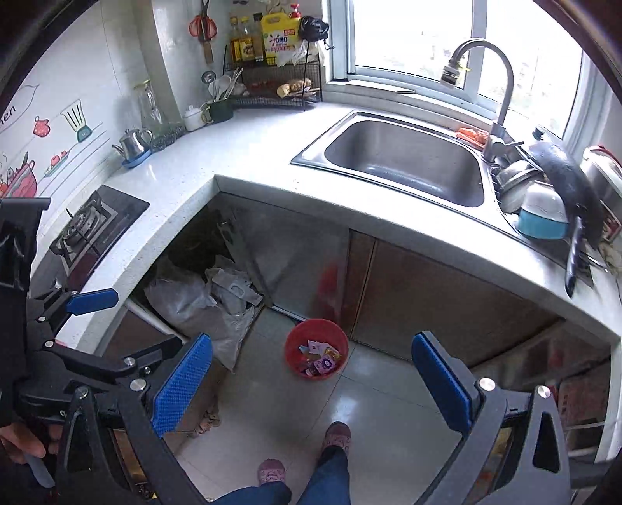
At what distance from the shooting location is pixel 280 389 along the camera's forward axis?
1.00 meters

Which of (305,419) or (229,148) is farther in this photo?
(305,419)

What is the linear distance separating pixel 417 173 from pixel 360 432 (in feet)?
3.53

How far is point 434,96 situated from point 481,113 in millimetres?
170

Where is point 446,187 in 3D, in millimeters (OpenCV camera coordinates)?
(402, -231, 608)

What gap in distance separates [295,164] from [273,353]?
926 mm

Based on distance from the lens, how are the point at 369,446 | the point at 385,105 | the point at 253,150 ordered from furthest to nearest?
the point at 369,446 > the point at 385,105 > the point at 253,150

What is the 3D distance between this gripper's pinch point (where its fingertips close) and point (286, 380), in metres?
1.04

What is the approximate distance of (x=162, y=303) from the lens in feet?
2.15

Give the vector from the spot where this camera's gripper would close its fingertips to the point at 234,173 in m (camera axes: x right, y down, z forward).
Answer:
(-0.167, -0.229, 0.332)

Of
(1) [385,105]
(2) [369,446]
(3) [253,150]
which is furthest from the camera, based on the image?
(2) [369,446]

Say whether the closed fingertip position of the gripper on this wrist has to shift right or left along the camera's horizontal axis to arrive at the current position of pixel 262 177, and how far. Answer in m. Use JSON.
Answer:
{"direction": "left", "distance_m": 0.102}

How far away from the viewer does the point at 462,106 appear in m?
0.54

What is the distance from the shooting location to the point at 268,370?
3.475ft

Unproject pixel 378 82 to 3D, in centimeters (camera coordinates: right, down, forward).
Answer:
(22.2, -61.5, 60.7)

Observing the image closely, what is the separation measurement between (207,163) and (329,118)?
374 mm

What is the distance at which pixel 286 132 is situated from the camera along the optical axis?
56.1 cm

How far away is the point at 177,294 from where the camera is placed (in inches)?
27.18

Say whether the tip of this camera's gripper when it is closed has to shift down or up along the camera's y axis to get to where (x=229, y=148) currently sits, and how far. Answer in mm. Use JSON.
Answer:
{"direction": "up", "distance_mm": 337}

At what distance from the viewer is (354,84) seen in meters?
0.62

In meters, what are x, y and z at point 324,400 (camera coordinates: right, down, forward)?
(0.054, 0.629, 0.969)

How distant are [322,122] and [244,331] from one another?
90.4 centimetres

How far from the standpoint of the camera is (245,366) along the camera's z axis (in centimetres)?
106.8

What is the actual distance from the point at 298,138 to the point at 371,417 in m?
1.13

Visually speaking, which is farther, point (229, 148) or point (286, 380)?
point (286, 380)

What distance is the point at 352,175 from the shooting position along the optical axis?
0.43 metres

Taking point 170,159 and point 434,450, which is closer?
point 170,159
